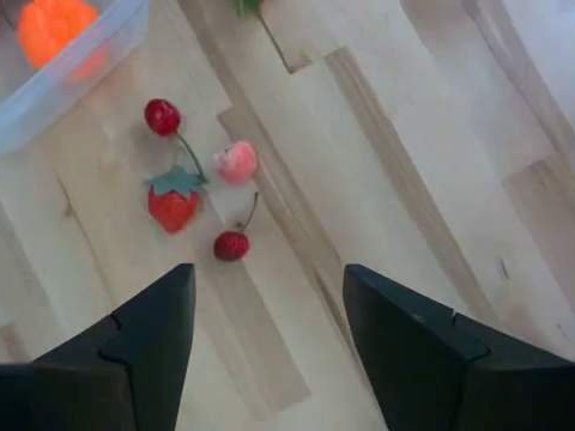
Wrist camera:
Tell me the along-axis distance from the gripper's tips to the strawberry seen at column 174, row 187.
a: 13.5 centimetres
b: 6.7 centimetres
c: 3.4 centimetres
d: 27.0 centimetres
a
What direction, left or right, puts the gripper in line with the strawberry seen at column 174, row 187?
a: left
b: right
a
